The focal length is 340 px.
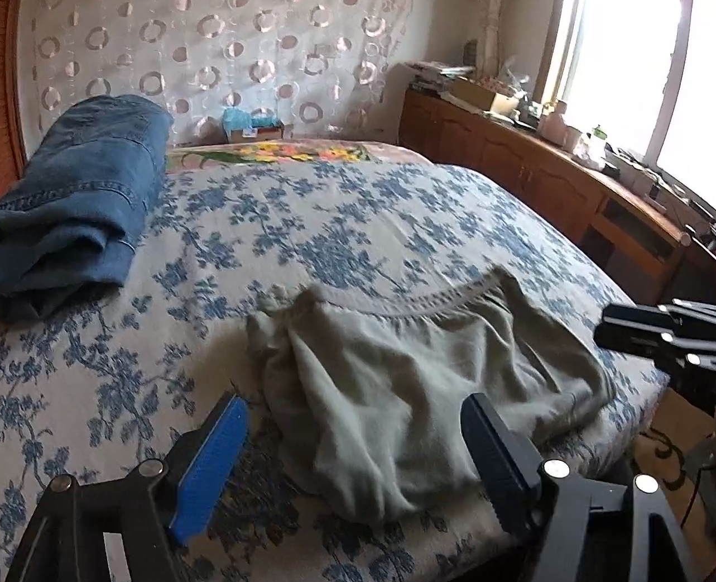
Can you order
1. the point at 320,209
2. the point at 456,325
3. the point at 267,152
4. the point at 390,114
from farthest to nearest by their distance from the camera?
the point at 390,114 > the point at 267,152 > the point at 320,209 > the point at 456,325

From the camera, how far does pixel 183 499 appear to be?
0.06 m

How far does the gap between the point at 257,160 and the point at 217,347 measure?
1.04 metres

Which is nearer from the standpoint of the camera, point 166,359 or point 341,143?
point 166,359

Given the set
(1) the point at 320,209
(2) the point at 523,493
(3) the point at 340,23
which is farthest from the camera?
(3) the point at 340,23

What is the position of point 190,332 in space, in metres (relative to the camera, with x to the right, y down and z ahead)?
(-0.103, 0.025, 0.195)

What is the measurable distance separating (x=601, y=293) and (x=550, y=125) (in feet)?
4.91

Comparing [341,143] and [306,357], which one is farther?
[341,143]

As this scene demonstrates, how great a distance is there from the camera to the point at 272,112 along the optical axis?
172.5 centimetres

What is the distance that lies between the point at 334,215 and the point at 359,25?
1.87 metres

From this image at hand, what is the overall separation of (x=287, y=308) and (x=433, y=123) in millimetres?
1929

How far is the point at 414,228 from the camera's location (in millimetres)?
340

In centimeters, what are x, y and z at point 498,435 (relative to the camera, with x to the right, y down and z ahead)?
(3.9, 3.9, 8.3)

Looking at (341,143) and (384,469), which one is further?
(341,143)

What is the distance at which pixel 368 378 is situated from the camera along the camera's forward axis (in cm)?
15.4

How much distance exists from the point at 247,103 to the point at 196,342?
1.88 meters

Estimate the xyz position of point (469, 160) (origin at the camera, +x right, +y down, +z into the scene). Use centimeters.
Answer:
(57.3, -67.6, 162.8)

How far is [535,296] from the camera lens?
28.7 cm

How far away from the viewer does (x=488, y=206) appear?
1.410ft

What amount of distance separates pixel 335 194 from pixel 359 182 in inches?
2.15

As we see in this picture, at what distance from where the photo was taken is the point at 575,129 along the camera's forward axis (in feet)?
4.09

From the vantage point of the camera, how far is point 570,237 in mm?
1198

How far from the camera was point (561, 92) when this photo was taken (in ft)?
4.65
